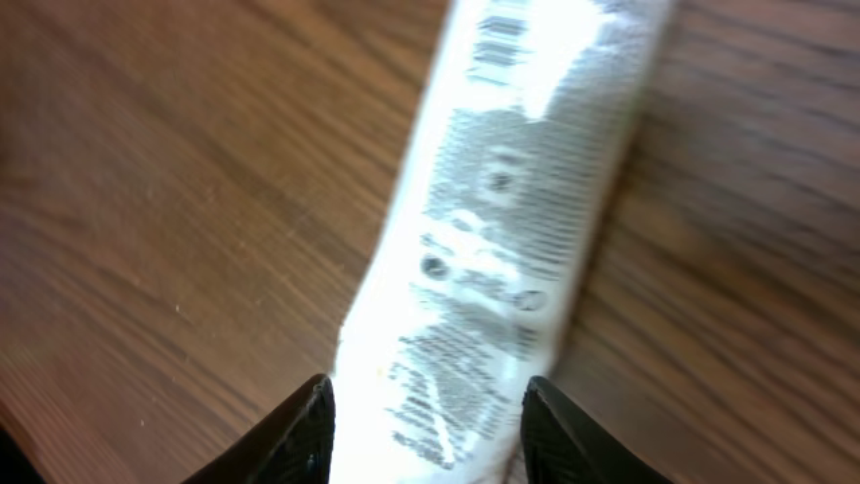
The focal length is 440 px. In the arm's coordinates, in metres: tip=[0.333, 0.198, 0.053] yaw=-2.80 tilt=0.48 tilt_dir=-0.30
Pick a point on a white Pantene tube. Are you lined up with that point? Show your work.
White Pantene tube: at (452, 330)
Spot straight below the gripper: (470, 346)
Offset right in the image ~ -0.005 m
Offset up in the image ~ 0.004 m
Image right, in the arm's axes = (cos(yaw), sin(yaw)) = (cos(-2.80), sin(-2.80)) = (-0.942, -0.335)
Image up, in the arm's axes = (-sin(yaw), cos(yaw)) = (0.335, -0.942)
Move = offset right * image right + offset up * image up = -0.005 * (-0.942, -0.335) + 0.004 * (0.335, -0.942) = (0.006, -0.002) m
Target = tip + move = (0.333, 0.198) + (0.006, -0.002) = (0.339, 0.196) m
Distance to move = sqrt(0.006**2 + (-0.002)**2) = 0.006 m
Lined up (within 0.02 m)? 0.006 < 0.02, so yes
